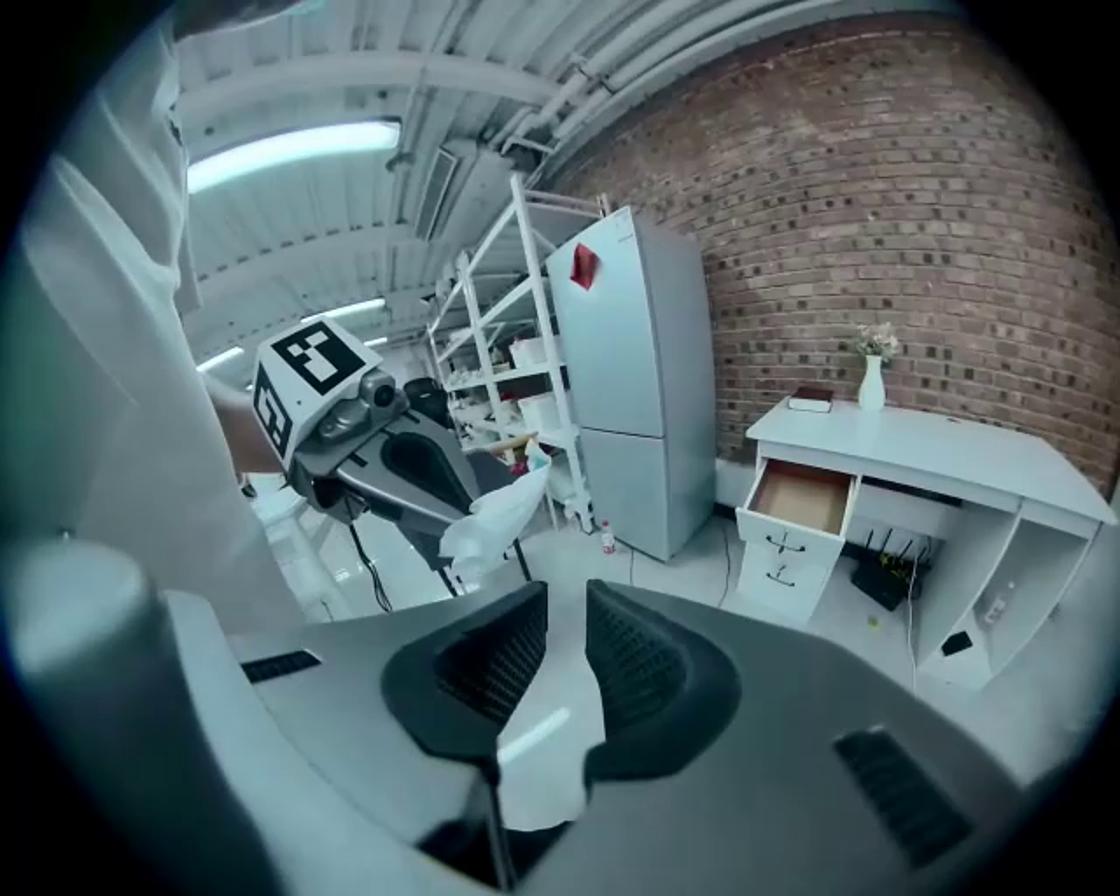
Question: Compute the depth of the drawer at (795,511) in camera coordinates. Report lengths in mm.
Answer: 704 millimeters

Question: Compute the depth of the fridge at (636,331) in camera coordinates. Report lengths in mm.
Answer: 944 millimeters

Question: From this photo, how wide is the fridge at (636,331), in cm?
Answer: 73.7 centimeters

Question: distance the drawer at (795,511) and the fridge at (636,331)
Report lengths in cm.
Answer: 85.8 centimeters

